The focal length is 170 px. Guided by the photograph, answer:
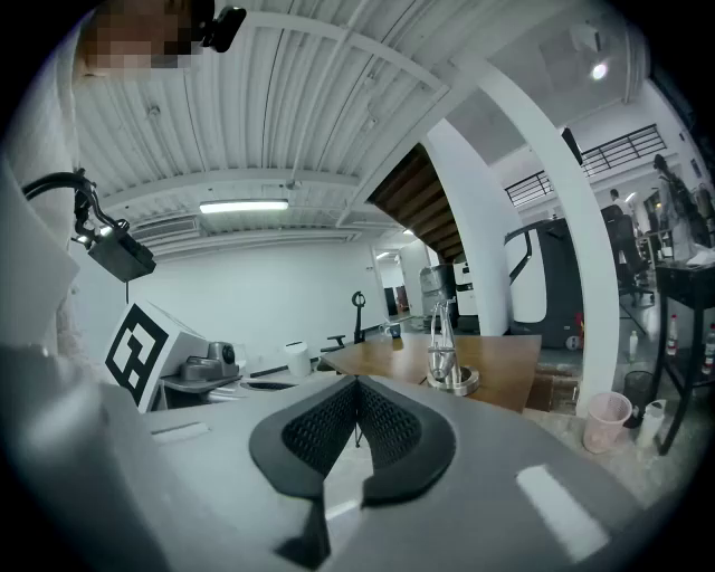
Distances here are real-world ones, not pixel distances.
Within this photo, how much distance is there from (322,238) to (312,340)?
212.0 centimetres

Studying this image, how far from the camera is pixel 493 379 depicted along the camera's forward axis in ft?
1.211

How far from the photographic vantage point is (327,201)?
2.753 meters

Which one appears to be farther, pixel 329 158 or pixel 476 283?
pixel 329 158

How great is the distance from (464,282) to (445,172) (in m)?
1.371

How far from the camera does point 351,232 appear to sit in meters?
3.494

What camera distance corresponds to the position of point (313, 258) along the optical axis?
11.261 ft

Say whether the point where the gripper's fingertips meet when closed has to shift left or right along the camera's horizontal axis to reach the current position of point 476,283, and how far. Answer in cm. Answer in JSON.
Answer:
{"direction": "right", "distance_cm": 104.9}

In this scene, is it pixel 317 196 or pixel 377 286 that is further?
pixel 377 286

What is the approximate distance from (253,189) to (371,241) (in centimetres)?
287.1

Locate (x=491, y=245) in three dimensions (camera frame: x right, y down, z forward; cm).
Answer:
(142.2, -46.7, 150.6)

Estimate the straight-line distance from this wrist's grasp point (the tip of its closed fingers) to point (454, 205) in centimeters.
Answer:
178.3

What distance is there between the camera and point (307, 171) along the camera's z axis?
1936 millimetres

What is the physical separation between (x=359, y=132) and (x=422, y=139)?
726 mm

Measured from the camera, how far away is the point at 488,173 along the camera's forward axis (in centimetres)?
224.3

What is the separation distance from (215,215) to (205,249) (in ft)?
2.301

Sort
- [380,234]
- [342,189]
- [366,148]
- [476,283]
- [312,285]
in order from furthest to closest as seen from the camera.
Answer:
[380,234], [312,285], [342,189], [366,148], [476,283]

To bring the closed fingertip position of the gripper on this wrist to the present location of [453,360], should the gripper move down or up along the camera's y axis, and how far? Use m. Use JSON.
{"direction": "down", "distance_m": 0.133}

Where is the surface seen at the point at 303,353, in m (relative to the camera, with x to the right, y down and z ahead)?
(-0.856, 1.009, 2.454)

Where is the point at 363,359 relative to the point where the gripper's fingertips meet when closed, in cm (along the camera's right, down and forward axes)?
(3.4, 31.4, 73.1)

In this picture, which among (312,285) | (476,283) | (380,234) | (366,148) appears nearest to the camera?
(476,283)

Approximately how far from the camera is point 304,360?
245.4cm

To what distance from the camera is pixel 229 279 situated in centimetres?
259.3

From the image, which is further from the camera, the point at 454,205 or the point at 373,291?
the point at 373,291

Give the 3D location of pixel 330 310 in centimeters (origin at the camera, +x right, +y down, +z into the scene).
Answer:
(-58.2, 43.9, 341.5)

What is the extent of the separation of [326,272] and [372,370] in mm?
3029

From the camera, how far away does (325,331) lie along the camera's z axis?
329.9cm
